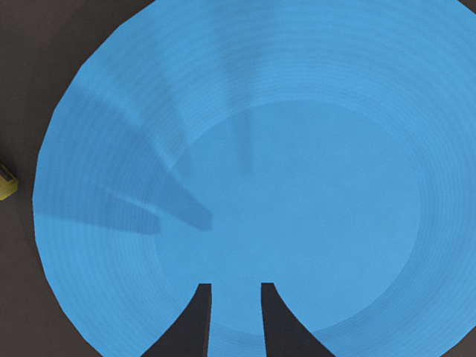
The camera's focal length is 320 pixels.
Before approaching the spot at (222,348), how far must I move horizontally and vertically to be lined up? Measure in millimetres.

8 left, 60 down

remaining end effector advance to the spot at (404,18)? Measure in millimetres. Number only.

17

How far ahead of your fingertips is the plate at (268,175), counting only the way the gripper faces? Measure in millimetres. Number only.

27

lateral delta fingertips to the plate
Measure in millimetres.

16 right

